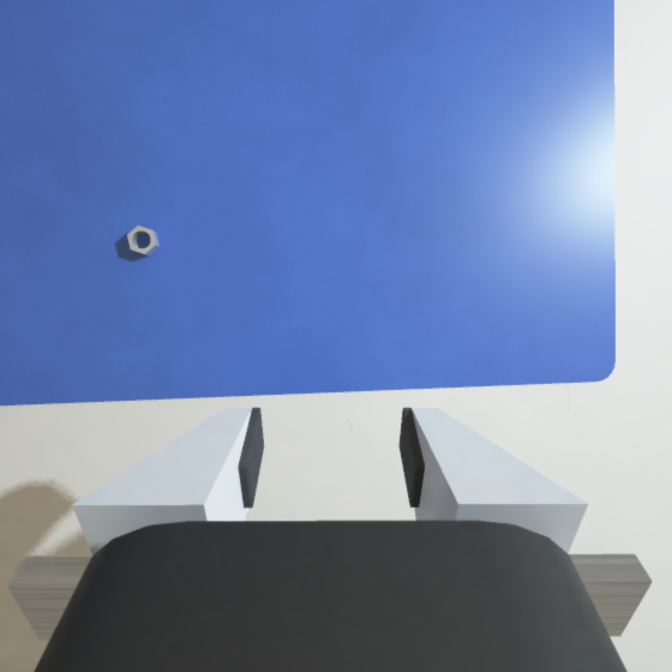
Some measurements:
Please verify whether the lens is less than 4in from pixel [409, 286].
No.
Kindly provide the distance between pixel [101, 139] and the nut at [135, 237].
1.6in.
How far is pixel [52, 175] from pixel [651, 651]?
12.9in.
